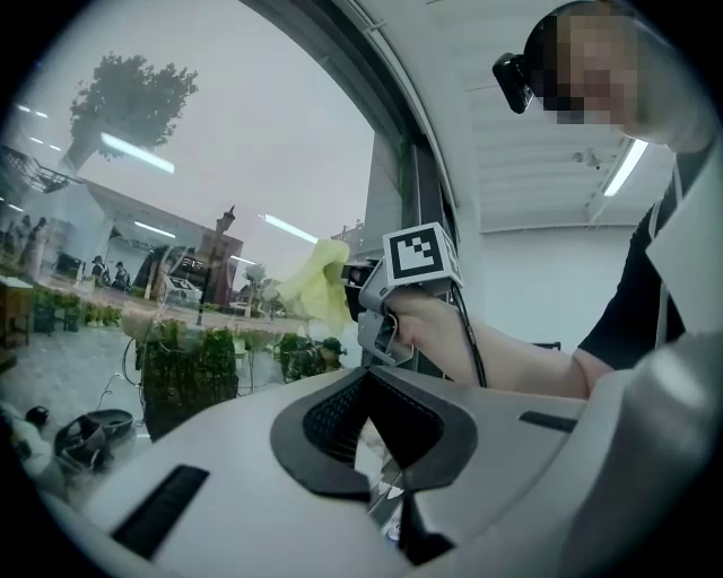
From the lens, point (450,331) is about 17.3 cm away.
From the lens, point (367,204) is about 75.4 cm away.
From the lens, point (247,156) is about 34.6 cm away.
